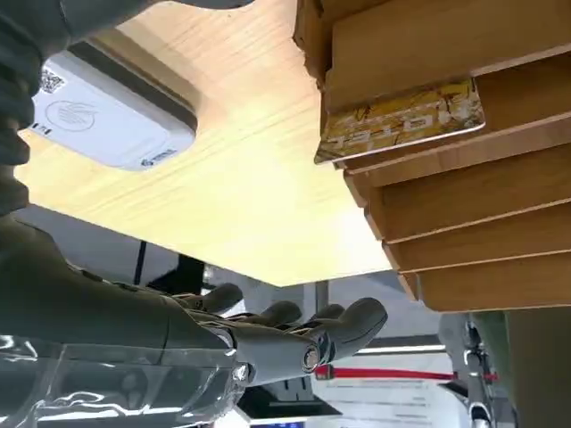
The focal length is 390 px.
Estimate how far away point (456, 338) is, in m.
3.246
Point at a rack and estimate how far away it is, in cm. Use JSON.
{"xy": [517, 187], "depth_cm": 17.5}
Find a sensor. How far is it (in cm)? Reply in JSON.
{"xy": [101, 117], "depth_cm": 24.7}
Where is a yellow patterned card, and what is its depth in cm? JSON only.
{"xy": [400, 120], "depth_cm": 13.0}
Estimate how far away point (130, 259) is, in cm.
312.3
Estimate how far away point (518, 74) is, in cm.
15.1
